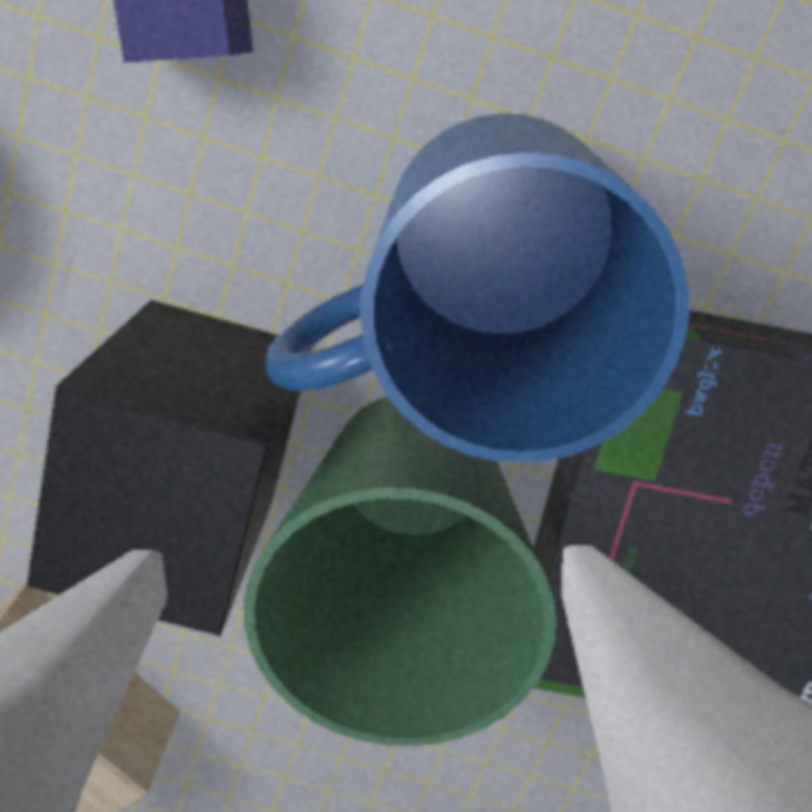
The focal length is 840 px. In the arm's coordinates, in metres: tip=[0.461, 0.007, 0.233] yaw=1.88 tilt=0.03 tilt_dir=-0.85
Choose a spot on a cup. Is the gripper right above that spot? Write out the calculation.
Cup: pixel (401, 591)
Spot straight below the gripper: (418, 243)
Offset right in the picture ≈ -0.008 m
Offset up in the picture ≈ -0.116 m
Picture right, in the arm's axes = (cos(yaw), sin(yaw)) = (cos(1.88), sin(1.88)) = (-0.304, 0.953)
Picture up, in the arm's axes = (-sin(yaw), cos(yaw)) = (-0.953, -0.304)
Move = offset right · picture right + offset up · picture up = -0.008 · (-0.304, 0.953) + (-0.116) · (-0.953, -0.304) = (0.113, 0.028) m
New position = tip + move = (0.461, 0.007) + (0.113, 0.028) = (0.574, 0.035) m
Distance to move = √(0.113² + 0.028²) = 0.116 m
Lined up (within 0.02 m)? 0.116 ≥ 0.02, so no
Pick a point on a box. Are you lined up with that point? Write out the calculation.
Box: pixel (164, 459)
Spot straight below the gripper: (418, 243)
Offset right in the picture ≈ -0.067 m
Offset up in the picture ≈ -0.041 m
Picture right, in the arm's axes = (cos(yaw), sin(yaw)) = (cos(1.88), sin(1.88)) = (-0.304, 0.953)
Picture up, in the arm's axes = (-sin(yaw), cos(yaw)) = (-0.953, -0.304)
Move = offset right · picture right + offset up · picture up = -0.067 · (-0.304, 0.953) + (-0.041) · (-0.953, -0.304) = (0.059, -0.051) m
New position = tip + move = (0.461, 0.007) + (0.059, -0.051) = (0.520, -0.044) m
Distance to move = √(0.059² + (-0.051)²) = 0.078 m
Lined up (within 0.02 m)? 0.078 ≥ 0.02, so no
